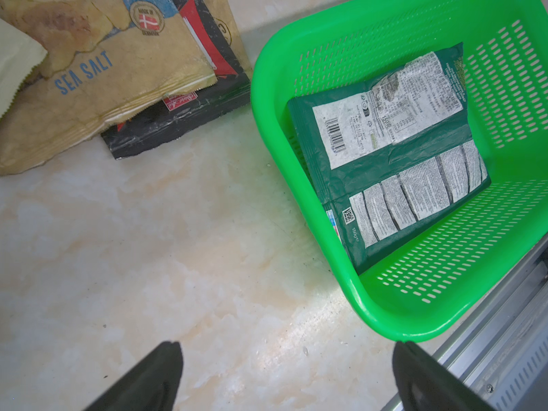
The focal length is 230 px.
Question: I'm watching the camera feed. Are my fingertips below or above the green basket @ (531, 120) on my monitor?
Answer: Below

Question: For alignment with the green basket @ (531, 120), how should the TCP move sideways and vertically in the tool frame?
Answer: Right by 32.4 cm, up by 5.9 cm

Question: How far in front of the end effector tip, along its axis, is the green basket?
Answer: 25.5 cm

